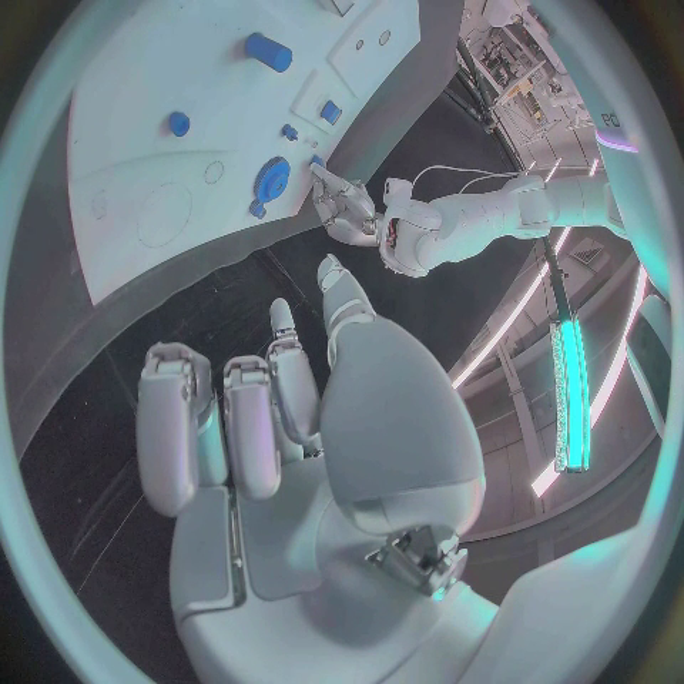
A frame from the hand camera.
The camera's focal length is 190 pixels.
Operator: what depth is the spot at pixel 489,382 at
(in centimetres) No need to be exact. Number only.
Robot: 220
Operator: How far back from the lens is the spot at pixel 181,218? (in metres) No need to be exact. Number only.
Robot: 0.15
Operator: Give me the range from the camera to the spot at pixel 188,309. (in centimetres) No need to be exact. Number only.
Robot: 59
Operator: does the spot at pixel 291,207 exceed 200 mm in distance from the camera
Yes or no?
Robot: yes
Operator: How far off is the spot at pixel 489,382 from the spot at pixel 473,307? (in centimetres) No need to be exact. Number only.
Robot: 184
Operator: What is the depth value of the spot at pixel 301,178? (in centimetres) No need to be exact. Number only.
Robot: 30
